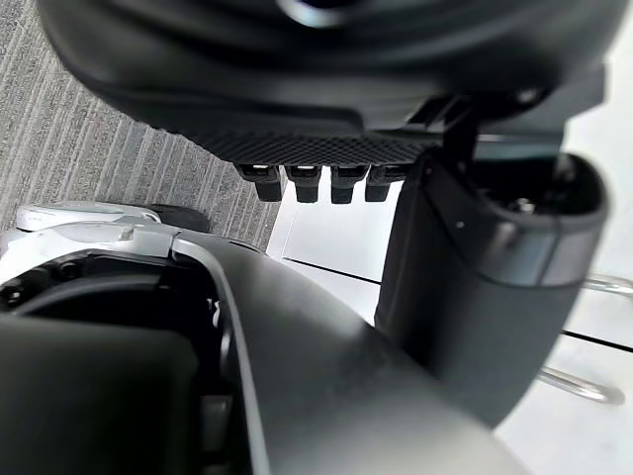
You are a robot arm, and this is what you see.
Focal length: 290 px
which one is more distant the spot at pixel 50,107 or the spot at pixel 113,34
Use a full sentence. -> In terms of distance to the camera, between the spot at pixel 50,107 and the spot at pixel 113,34 the larger belongs to the spot at pixel 50,107.
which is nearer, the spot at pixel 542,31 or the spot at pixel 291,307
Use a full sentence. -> In the depth comparison of the spot at pixel 542,31 and the spot at pixel 291,307, the closer one is the spot at pixel 542,31.
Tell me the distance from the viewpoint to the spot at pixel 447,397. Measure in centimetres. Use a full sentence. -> Along the camera's viewing axis, the spot at pixel 447,397 is 5.4 cm out.
